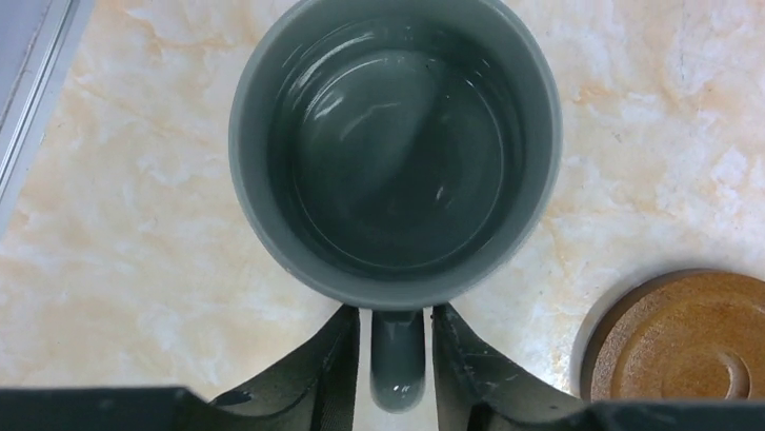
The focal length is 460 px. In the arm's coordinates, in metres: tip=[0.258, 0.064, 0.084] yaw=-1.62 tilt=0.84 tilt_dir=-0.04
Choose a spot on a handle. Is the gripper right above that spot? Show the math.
Handle: pixel (399, 326)
Going straight down, the gripper lands at: (395, 312)
Gap right in the picture ≈ 0.001 m
Gap up in the picture ≈ -0.001 m
Picture right, in the arm's axes = (cos(yaw), sin(yaw)) = (cos(-1.62), sin(-1.62)) = (-0.049, -0.999)
Picture up, in the arm's axes = (-sin(yaw), cos(yaw)) = (0.999, -0.049)
Move = gap right × picture right + gap up × picture up = 0.001 × (-0.049, -0.999) + (-0.001) × (0.999, -0.049) = (-0.001, -0.001) m
Goal = tip + move = (0.258, 0.064) + (-0.001, -0.001) = (0.257, 0.063) m
Length of the move = √((-0.001)² + (-0.001)²) = 0.001 m
Lined up (within 0.02 m)? 0.001 < 0.02, so yes
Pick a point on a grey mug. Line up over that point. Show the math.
Grey mug: pixel (396, 139)
Going straight down, the gripper lands at: (395, 312)
Gap right in the picture ≈ 0.000 m
Gap up in the picture ≈ 0.057 m
Picture right, in the arm's axes = (cos(yaw), sin(yaw)) = (cos(-1.62), sin(-1.62)) = (-0.049, -0.999)
Picture up, in the arm's axes = (-sin(yaw), cos(yaw)) = (0.999, -0.049)
Move = gap right × picture right + gap up × picture up = 0.000 × (-0.049, -0.999) + 0.057 × (0.999, -0.049) = (0.057, -0.003) m
Goal = tip + move = (0.258, 0.064) + (0.057, -0.003) = (0.315, 0.061) m
Length of the move = √(0.057² + (-0.003)²) = 0.057 m
Lined up already (within 0.02 m)? 0.057 ≥ 0.02, so no
